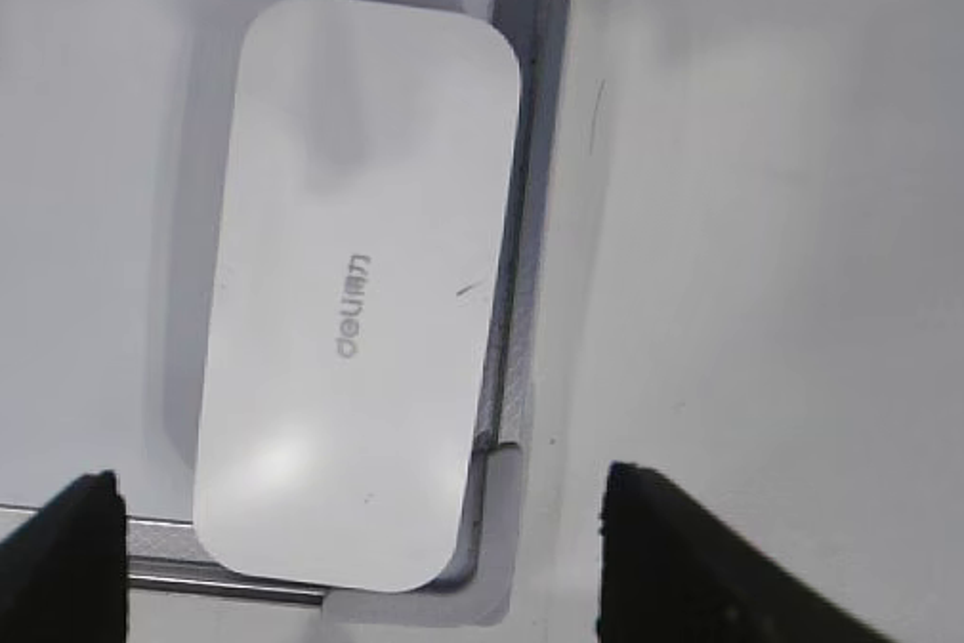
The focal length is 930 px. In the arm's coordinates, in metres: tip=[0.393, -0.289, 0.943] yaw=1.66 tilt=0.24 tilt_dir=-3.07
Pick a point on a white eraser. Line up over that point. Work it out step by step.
White eraser: at (356, 313)
Where the gripper would land: (351, 375)
Error right in the picture ≈ 0.001 m
Error up in the picture ≈ 0.014 m
Picture right, in the arm's axes = (cos(yaw), sin(yaw)) = (cos(1.66), sin(1.66)) = (-0.089, 0.996)
Picture up, in the arm's axes = (-sin(yaw), cos(yaw)) = (-0.996, -0.089)
Move = error right × picture right + error up × picture up = 0.001 × (-0.089, 0.996) + 0.014 × (-0.996, -0.089) = (-0.014, 0.000) m
Goal = tip + move = (0.393, -0.289) + (-0.014, 0.000) = (0.379, -0.289) m
Distance to move = √((-0.014)² + 0.000²) = 0.014 m
Lined up to begin with (within 0.02 m)? 0.014 < 0.02, so yes
